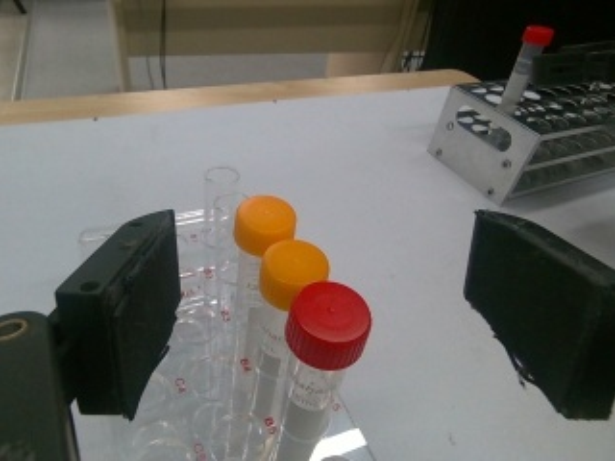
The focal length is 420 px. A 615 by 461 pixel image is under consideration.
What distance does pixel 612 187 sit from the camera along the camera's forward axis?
1.467 feet

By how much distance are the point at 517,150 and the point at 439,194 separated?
0.237 feet

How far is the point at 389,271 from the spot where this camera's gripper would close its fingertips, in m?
0.201

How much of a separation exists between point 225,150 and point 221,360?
276 mm

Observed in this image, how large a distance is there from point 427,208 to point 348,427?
26.1 cm

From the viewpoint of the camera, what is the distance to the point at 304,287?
0.110 m

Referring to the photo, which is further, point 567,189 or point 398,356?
point 567,189

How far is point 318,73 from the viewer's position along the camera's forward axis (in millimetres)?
2498

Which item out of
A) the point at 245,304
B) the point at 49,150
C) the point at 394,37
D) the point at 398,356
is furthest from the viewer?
the point at 394,37

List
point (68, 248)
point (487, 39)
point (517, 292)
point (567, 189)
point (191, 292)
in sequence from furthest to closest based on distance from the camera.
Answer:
point (487, 39) → point (567, 189) → point (68, 248) → point (191, 292) → point (517, 292)

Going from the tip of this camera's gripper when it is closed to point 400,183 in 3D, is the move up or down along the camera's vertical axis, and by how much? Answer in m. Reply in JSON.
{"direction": "up", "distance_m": 0.046}

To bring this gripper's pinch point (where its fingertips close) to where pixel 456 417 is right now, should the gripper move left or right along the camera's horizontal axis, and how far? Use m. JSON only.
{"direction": "right", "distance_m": 0.076}

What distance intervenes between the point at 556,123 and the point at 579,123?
0.073ft

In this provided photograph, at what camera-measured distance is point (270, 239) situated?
0.135 meters

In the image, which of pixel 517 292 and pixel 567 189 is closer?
pixel 517 292

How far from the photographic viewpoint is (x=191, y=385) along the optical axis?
0.476ft

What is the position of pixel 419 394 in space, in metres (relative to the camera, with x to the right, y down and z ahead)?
(0.061, 0.090, 0.233)

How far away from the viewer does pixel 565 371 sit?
0.244 feet

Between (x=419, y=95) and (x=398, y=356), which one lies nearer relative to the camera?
(x=398, y=356)

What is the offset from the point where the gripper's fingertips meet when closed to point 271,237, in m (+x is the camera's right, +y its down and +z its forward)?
(-0.014, 0.000, 0.023)

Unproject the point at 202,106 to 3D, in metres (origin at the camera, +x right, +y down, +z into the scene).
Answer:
(-0.129, -0.152, 0.503)

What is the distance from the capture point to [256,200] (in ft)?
0.472

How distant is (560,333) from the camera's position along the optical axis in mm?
76

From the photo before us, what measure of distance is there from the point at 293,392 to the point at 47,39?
2.990 meters

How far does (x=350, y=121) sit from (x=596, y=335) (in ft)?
1.425

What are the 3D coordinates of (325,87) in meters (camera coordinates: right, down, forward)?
(0.025, -0.205, 0.600)

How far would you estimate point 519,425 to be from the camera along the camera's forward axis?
0.750 ft
